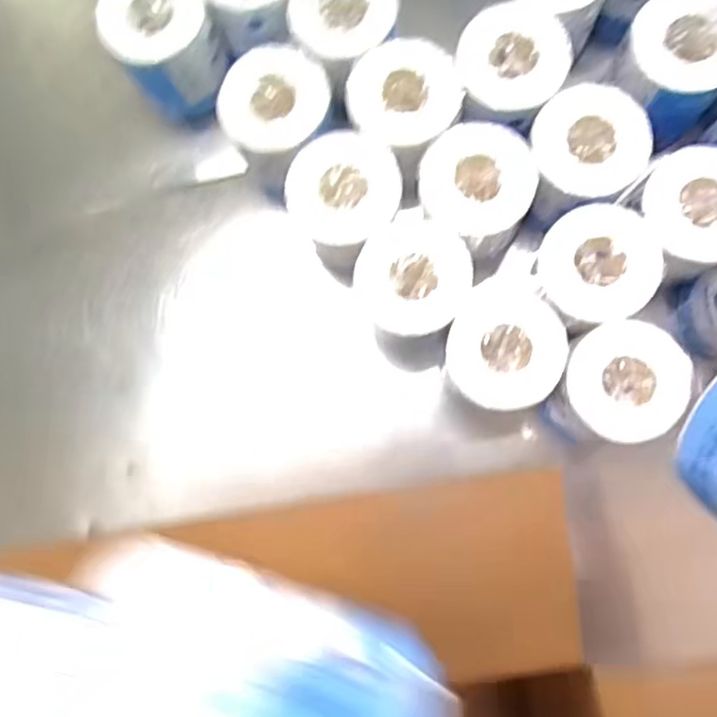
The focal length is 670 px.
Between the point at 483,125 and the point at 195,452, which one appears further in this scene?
the point at 195,452

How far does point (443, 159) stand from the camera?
577 mm

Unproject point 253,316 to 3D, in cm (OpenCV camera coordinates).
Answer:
(-11.0, -4.4, 70.1)

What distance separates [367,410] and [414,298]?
185 mm

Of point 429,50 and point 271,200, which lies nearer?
point 429,50

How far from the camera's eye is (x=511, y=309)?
56.2 centimetres

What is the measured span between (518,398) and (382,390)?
191 mm

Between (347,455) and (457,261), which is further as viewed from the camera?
(347,455)

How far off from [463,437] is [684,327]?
0.238 metres

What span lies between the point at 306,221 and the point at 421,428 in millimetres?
251

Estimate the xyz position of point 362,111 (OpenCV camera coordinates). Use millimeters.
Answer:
(4, -217, 588)

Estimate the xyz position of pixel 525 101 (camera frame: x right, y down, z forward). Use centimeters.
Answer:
(14.5, -22.3, 58.3)

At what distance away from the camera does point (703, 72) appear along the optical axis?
57.5cm

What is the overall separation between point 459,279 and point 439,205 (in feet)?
0.220

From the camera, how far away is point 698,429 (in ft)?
1.020

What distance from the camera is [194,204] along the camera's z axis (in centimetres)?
70.8

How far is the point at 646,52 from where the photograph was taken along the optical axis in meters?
0.583

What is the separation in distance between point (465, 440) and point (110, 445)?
14.41 inches

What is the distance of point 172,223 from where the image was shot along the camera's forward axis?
710mm

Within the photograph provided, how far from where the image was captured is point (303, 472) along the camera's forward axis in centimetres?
70.7

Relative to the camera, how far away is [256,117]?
59.1 centimetres
